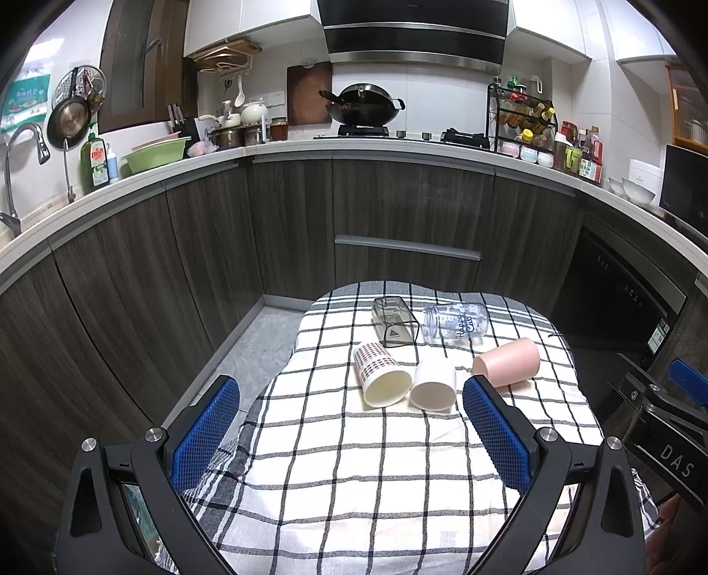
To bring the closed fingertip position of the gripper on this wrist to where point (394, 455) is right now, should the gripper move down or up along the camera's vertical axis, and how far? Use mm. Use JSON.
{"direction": "down", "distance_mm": 170}

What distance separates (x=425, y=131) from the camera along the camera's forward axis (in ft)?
3.950

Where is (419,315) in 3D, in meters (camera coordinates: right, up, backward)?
(0.146, -0.032, -0.567)

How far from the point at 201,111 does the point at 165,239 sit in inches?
46.62

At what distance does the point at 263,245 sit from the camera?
117.5cm

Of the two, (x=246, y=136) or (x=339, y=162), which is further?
(x=246, y=136)

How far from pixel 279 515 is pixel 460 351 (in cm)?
40.6

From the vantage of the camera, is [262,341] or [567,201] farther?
[262,341]

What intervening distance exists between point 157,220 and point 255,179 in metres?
0.500

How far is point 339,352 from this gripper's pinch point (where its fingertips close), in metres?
0.352

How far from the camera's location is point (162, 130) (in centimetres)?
93.9

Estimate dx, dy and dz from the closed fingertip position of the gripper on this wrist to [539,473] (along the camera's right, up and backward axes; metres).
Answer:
(0.050, -0.011, 0.083)

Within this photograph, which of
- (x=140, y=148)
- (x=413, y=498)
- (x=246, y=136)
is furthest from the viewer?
(x=246, y=136)

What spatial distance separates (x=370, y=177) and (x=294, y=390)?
784 millimetres

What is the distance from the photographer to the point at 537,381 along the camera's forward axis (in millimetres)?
395

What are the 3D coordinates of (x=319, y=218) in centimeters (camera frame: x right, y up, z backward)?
(-12.6, 32.4, -104.5)

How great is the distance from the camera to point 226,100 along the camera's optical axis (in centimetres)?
118.0

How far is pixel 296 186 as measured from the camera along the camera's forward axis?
987 mm

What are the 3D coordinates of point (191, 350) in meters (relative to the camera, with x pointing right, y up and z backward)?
(-0.568, -0.179, -0.842)

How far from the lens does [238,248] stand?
105.7 centimetres

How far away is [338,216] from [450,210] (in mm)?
424

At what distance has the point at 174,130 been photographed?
38.24 inches

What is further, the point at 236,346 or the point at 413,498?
the point at 236,346

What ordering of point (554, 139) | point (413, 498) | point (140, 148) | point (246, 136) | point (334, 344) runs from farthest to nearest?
point (246, 136) → point (554, 139) → point (140, 148) → point (334, 344) → point (413, 498)

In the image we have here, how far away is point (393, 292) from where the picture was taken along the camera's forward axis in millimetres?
639

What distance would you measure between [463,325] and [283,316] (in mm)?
1035

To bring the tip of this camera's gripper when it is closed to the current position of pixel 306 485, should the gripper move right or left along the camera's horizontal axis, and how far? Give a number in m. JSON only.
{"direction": "left", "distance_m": 0.054}
